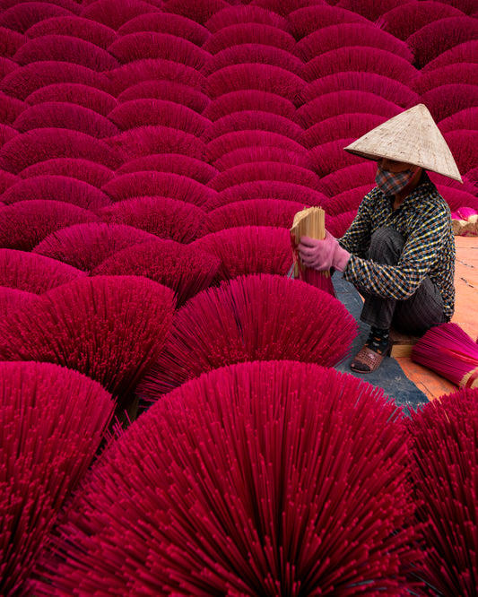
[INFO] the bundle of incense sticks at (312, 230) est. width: 12 centimetres
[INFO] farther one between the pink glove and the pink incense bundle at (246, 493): The pink glove
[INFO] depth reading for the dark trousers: 213 centimetres
